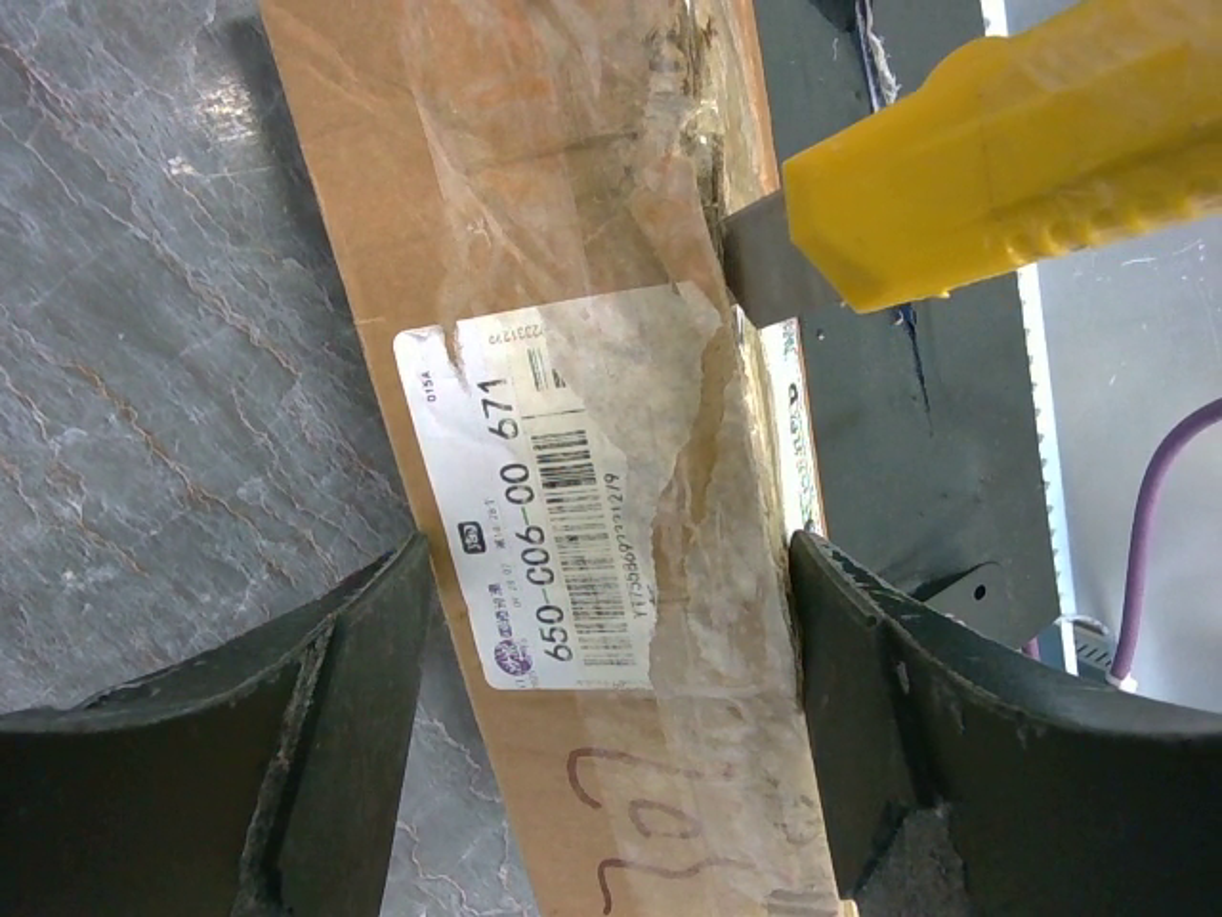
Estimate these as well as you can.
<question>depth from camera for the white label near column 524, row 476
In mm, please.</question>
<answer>Approx. 134 mm</answer>
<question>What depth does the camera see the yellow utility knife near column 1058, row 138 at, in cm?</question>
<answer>Approx. 8.4 cm</answer>
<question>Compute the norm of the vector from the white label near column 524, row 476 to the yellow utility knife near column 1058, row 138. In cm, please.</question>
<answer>Approx. 9.2 cm</answer>
